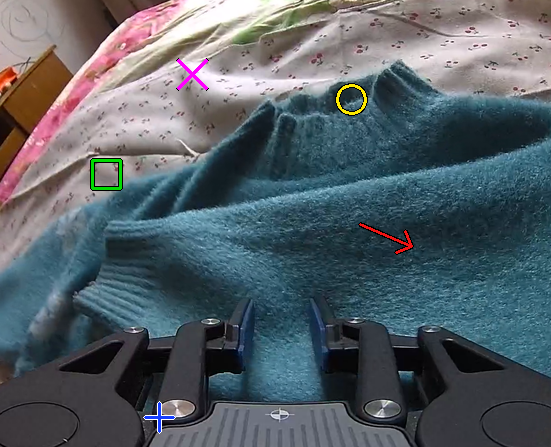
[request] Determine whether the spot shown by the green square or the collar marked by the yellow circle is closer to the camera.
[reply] the collar marked by the yellow circle
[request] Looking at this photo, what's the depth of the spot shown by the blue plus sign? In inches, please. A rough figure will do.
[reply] roughly 2 inches
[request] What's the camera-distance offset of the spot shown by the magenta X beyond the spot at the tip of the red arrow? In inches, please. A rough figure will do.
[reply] roughly 9 inches
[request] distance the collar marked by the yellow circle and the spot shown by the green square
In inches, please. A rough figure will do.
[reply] roughly 10 inches
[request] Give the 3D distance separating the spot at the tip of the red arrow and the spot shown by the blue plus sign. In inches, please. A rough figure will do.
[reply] roughly 5 inches
